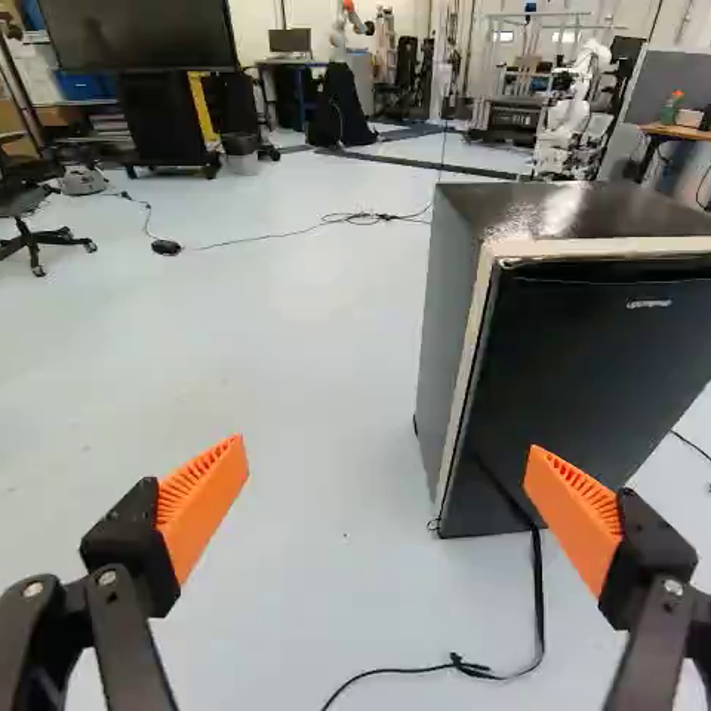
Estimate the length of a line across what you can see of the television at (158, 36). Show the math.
Actual span: about 152.8 cm
Edge pixels: (49, 36), (233, 36)
Span in the image = 233 - 49 = 184 px
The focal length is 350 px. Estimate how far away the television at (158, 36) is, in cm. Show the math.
Depth = focal length * actual span / span in the image = 350 * 152.8 / 184 = 290.7 cm
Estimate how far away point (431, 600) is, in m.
0.848
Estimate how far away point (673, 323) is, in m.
0.540
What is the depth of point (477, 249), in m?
0.535
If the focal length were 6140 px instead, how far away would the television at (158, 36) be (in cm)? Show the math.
Depth = focal length * actual span / span in the image = 6140 * 152.8 / 184 = 5098.9 cm
